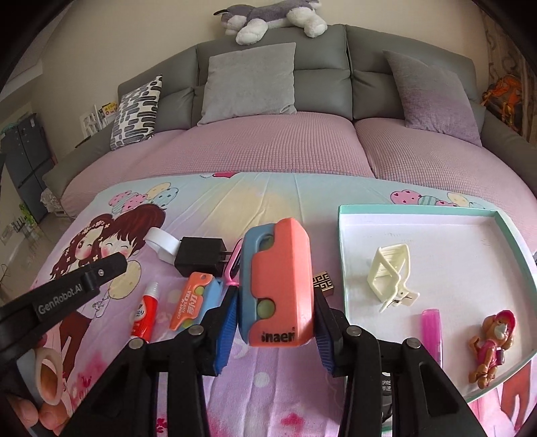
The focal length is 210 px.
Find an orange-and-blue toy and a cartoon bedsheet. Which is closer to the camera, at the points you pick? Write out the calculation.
Orange-and-blue toy: pixel (277, 285), depth ~ 10.1 cm
Cartoon bedsheet: pixel (267, 392), depth ~ 13.6 cm
Depths: 10.1 < 13.6
Closer to the camera: orange-and-blue toy
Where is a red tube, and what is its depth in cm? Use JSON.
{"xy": [146, 313], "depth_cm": 18.1}
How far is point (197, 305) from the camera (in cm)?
18.3
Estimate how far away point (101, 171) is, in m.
0.695
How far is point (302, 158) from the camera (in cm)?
41.4
